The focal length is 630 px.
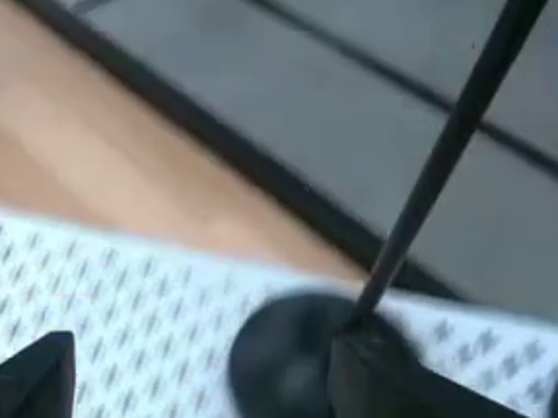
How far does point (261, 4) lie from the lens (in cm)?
212.7

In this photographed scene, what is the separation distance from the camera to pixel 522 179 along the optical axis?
5.733 feet

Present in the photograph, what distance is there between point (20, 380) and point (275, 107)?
175.8cm

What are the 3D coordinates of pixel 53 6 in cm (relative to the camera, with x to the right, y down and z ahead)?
(-20.3, -18.3, 55.3)

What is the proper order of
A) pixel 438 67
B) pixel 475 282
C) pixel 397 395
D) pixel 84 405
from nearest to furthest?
pixel 397 395
pixel 84 405
pixel 475 282
pixel 438 67

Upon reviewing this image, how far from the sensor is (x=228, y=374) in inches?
8.62

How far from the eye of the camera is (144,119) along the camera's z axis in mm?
494

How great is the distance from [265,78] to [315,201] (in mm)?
1488

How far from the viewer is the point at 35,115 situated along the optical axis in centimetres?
48.0

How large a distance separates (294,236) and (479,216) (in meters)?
1.284

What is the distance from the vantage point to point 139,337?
224mm

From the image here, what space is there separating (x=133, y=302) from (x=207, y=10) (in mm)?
1966

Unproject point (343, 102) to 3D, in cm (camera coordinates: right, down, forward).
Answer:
(16.8, -29.7, 186.3)

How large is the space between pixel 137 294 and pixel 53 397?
15.6 centimetres

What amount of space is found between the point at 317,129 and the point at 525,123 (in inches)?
22.43

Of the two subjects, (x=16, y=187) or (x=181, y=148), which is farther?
(x=181, y=148)

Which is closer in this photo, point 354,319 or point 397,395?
point 397,395

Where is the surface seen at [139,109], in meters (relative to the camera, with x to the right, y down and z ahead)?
(-0.112, -0.080, 0.500)

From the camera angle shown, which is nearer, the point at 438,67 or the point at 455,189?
the point at 455,189

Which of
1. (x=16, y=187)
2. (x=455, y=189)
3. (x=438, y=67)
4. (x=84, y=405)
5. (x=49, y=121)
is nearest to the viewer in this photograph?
(x=84, y=405)

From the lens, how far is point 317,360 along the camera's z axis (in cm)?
21.3

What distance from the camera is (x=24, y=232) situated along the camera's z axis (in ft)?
0.804

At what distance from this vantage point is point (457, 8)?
2233 millimetres
